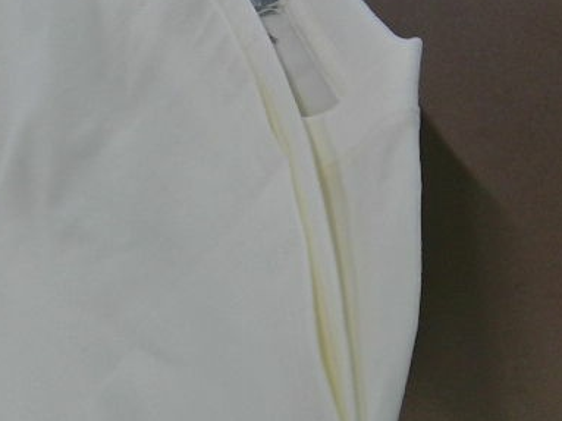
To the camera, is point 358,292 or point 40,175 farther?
point 40,175

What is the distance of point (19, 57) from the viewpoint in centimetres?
31.1

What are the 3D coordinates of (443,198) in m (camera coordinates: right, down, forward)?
(0.062, -0.005, 0.259)

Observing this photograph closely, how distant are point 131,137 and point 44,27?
0.223 feet

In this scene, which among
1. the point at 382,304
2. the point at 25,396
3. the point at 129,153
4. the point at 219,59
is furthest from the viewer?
the point at 25,396

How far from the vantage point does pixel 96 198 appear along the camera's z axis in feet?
0.980

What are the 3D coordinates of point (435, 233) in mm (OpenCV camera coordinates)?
(60, 9, 262)

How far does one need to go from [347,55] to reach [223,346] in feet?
0.391

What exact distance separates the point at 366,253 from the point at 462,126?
89 mm

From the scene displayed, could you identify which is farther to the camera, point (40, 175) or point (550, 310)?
point (40, 175)

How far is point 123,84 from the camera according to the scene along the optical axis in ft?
0.955

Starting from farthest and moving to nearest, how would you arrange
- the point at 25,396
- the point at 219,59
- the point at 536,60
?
the point at 25,396, the point at 219,59, the point at 536,60

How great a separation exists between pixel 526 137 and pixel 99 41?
18.2 centimetres

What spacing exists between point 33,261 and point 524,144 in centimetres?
21.9

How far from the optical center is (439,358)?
0.265m

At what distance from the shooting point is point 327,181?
21.3 centimetres

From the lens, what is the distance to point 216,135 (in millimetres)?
266

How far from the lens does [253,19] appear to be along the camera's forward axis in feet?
0.850

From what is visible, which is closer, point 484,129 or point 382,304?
point 382,304

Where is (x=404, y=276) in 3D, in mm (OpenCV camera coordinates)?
(33, 18, 183)

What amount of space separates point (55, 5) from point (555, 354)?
0.254m

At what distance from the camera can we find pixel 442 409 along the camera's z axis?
0.266 m

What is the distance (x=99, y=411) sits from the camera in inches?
11.62
